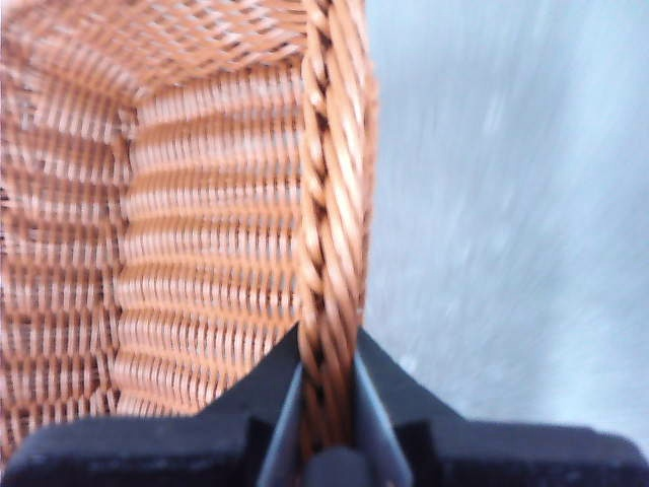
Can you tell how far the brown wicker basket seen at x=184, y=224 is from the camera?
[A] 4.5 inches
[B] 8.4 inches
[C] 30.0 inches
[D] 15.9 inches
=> B
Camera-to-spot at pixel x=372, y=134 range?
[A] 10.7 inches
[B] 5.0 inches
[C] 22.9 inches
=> B
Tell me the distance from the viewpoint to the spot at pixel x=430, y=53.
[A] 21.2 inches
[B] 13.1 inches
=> B
